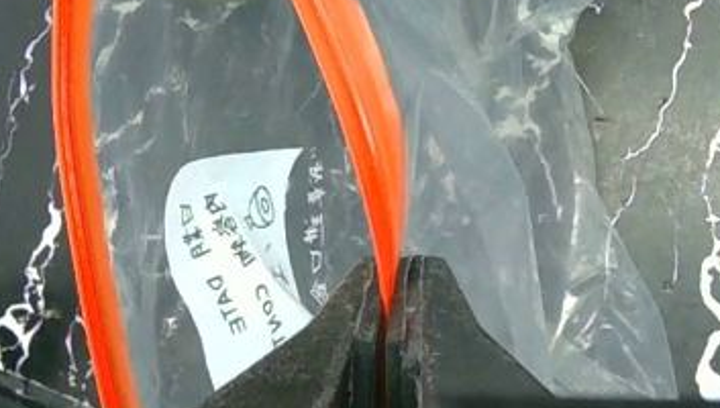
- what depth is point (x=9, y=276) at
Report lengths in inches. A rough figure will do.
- About 19 in
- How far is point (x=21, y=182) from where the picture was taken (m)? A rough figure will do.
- About 0.49 m
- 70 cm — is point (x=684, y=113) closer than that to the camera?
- Yes
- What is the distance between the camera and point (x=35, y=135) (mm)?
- About 492 mm
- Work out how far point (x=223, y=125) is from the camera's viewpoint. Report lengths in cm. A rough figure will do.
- About 43 cm
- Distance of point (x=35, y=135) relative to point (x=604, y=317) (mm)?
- About 316 mm
